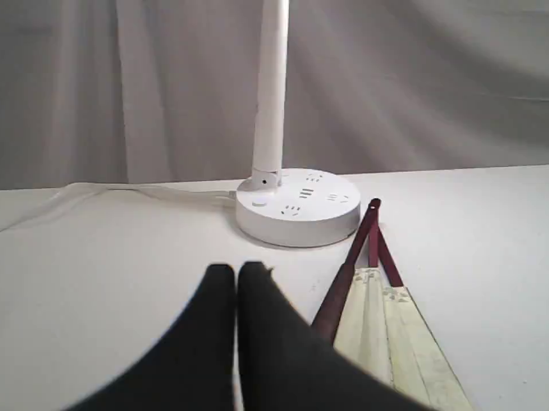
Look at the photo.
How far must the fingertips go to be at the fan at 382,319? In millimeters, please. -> around 353 millimeters
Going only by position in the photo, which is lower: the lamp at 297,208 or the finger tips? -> the finger tips
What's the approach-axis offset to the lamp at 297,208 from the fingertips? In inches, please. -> around 16.1 inches
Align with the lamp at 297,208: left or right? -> right
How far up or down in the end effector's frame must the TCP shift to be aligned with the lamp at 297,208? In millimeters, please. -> 156 millimeters down
